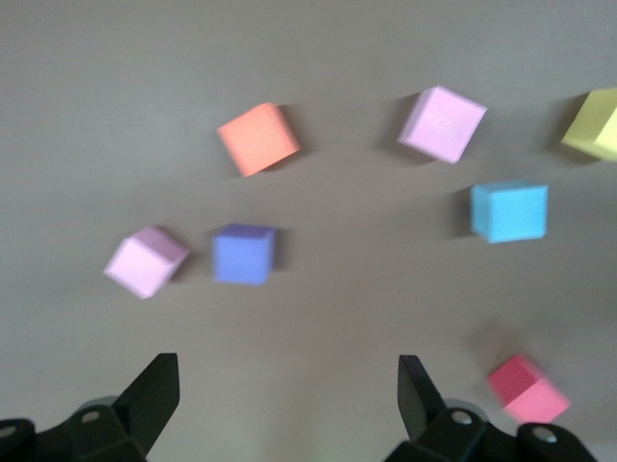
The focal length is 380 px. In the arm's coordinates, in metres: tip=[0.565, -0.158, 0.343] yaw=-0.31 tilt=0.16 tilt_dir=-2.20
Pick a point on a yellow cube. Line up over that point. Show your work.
Yellow cube: pixel (597, 123)
Spot straight below the gripper: (317, 219)
Error right in the image ≈ 0.312 m
Error up in the image ≈ 0.117 m
Image right, in the arm's axes = (cos(yaw), sin(yaw)) = (cos(-0.31), sin(-0.31)) = (0.952, -0.305)
Image up, in the arm's axes = (-sin(yaw), cos(yaw)) = (0.305, 0.952)
Move = error right × image right + error up × image up = 0.312 × (0.952, -0.305) + 0.117 × (0.305, 0.952) = (0.333, 0.016) m
New position = tip + move = (0.565, -0.158) + (0.333, 0.016) = (0.898, -0.142) m
Length of the move = √(0.333² + 0.016²) = 0.333 m
Lined up to begin with (within 0.02 m)? 0.333 ≥ 0.02, so no
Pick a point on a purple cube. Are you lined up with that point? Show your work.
Purple cube: pixel (241, 255)
Spot straight below the gripper: (317, 219)
Error right in the image ≈ -0.091 m
Error up in the image ≈ -0.032 m
Image right, in the arm's axes = (cos(yaw), sin(yaw)) = (cos(-0.31), sin(-0.31)) = (0.952, -0.305)
Image up, in the arm's axes = (-sin(yaw), cos(yaw)) = (0.305, 0.952)
Move = error right × image right + error up × image up = -0.091 × (0.952, -0.305) + (-0.032) × (0.305, 0.952) = (-0.096, -0.003) m
New position = tip + move = (0.565, -0.158) + (-0.096, -0.003) = (0.469, -0.161) m
Length of the move = √((-0.096)² + (-0.003)²) = 0.096 m
Lined up (within 0.02 m)? 0.096 ≥ 0.02, so no
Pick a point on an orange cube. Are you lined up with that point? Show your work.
Orange cube: pixel (256, 139)
Spot straight below the gripper: (317, 219)
Error right in the image ≈ -0.063 m
Error up in the image ≈ 0.106 m
Image right, in the arm's axes = (cos(yaw), sin(yaw)) = (cos(-0.31), sin(-0.31)) = (0.952, -0.305)
Image up, in the arm's axes = (-sin(yaw), cos(yaw)) = (0.305, 0.952)
Move = error right × image right + error up × image up = -0.063 × (0.952, -0.305) + 0.106 × (0.305, 0.952) = (-0.028, 0.120) m
New position = tip + move = (0.565, -0.158) + (-0.028, 0.120) = (0.537, -0.038) m
Length of the move = √((-0.028)² + 0.120²) = 0.123 m
Lined up (within 0.02 m)? 0.123 ≥ 0.02, so no
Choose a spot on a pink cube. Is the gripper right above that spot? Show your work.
Pink cube: pixel (145, 262)
Spot straight below the gripper: (317, 219)
Error right in the image ≈ -0.214 m
Error up in the image ≈ -0.041 m
Image right, in the arm's axes = (cos(yaw), sin(yaw)) = (cos(-0.31), sin(-0.31)) = (0.952, -0.305)
Image up, in the arm's axes = (-sin(yaw), cos(yaw)) = (0.305, 0.952)
Move = error right × image right + error up × image up = -0.214 × (0.952, -0.305) + (-0.041) × (0.305, 0.952) = (-0.216, 0.026) m
New position = tip + move = (0.565, -0.158) + (-0.216, 0.026) = (0.349, -0.132) m
Length of the move = √((-0.216)² + 0.026²) = 0.218 m
Lined up (within 0.02 m)? 0.218 ≥ 0.02, so no
